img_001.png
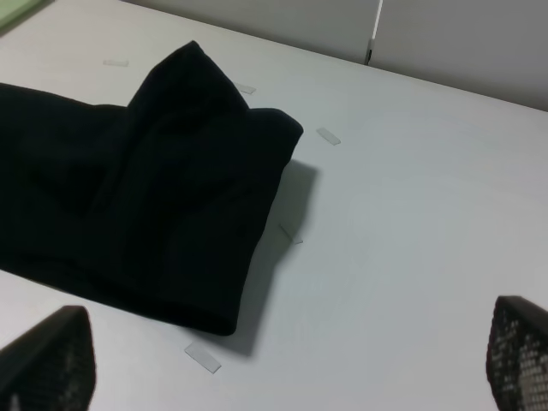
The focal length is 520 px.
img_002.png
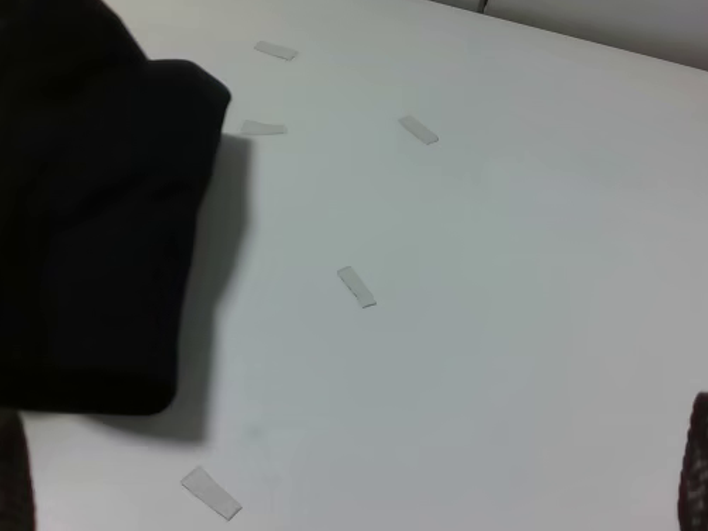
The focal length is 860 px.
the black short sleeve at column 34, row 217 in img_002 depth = 436 mm
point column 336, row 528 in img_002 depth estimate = 397 mm
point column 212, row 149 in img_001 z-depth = 459 mm
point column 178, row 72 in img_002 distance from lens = 506 mm
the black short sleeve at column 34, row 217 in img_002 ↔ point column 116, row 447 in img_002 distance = 124 mm
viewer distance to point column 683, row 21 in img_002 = 657 mm
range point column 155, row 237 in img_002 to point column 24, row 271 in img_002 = 68 mm
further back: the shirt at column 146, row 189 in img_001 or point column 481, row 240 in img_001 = Point column 481, row 240 in img_001
